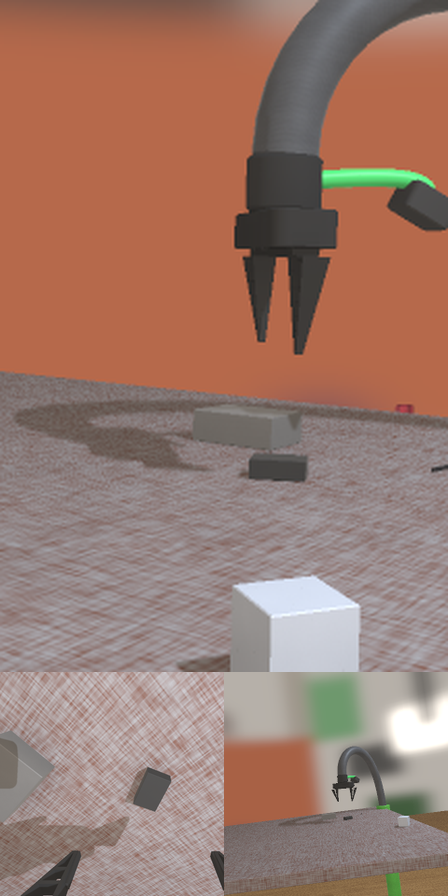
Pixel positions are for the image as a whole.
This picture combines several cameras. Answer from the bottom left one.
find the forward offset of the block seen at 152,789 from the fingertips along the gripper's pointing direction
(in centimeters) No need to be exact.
8 centimeters.
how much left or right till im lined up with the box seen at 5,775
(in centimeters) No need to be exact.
Left by 14 centimeters.
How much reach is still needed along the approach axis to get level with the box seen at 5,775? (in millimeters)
75 millimeters.
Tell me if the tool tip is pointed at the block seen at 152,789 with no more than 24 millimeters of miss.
Yes.
